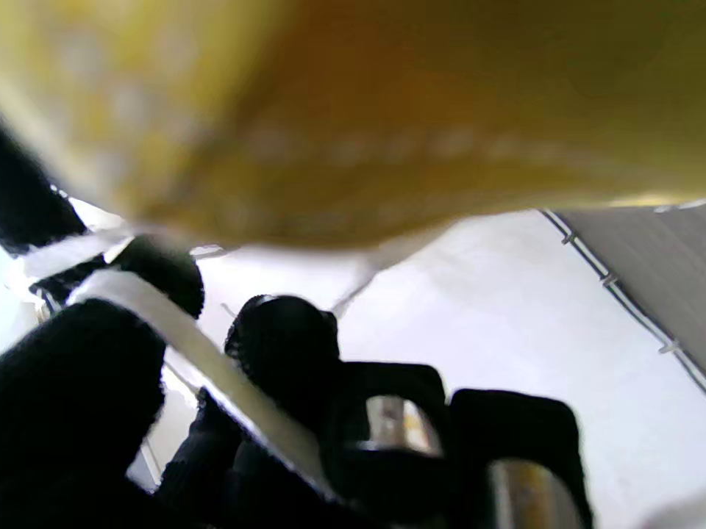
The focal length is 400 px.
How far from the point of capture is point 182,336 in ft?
0.219

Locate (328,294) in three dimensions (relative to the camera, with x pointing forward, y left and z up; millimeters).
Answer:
(454, 29, -34)

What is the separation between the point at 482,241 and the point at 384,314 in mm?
122

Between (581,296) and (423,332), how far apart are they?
5.55 inches

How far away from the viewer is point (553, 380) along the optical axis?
38.2cm

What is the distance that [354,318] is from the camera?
0.441m

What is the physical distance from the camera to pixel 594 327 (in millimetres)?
385

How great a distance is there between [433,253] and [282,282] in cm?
17.2

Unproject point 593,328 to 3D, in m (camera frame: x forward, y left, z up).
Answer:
(0.384, -0.209, -0.057)

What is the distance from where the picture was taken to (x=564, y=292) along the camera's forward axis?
397 millimetres

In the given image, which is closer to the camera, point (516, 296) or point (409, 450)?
point (409, 450)

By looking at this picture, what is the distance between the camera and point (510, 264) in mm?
414

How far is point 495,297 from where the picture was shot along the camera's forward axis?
0.411 m

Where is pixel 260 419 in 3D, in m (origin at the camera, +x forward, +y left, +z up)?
(0.067, 0.016, -0.027)

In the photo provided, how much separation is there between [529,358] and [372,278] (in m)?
0.166

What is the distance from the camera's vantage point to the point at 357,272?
1.473 feet

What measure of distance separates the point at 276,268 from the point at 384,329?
0.477 feet

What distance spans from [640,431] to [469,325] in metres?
0.154

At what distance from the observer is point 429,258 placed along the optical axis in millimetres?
436
